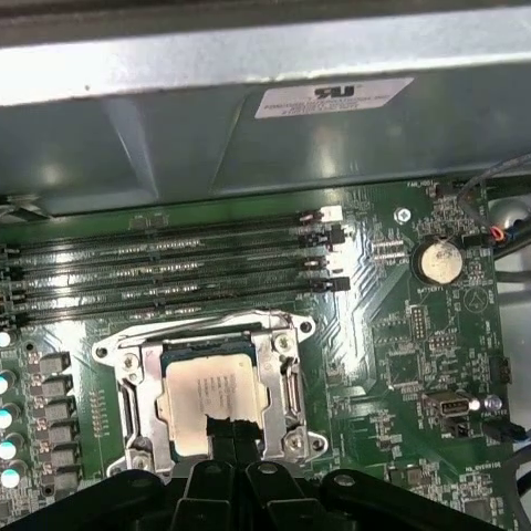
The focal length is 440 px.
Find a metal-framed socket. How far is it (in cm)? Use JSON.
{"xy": [143, 404], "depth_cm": 19.7}
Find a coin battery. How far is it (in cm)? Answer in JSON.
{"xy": [436, 262], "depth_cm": 20.4}
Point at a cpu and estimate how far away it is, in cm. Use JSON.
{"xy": [205, 389], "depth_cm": 19.7}
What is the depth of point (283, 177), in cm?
18.1
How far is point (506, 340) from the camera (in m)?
0.228
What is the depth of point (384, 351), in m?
0.210
